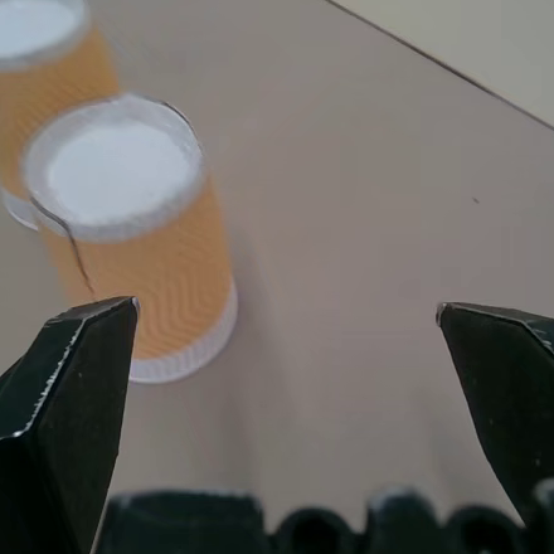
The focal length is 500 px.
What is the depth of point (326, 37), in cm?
32.1
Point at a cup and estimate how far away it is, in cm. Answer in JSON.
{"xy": [121, 186], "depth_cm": 14.1}
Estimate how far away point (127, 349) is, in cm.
9.5
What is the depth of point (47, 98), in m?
0.183
